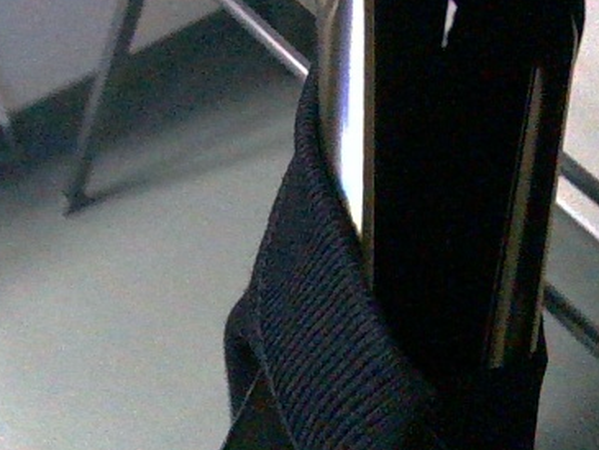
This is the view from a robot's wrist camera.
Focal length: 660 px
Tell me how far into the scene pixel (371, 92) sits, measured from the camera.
Approx. 0.084 m
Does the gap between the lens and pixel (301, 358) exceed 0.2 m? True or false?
False
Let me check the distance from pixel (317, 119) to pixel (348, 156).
Approx. 0.008 m
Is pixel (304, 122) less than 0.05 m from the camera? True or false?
False
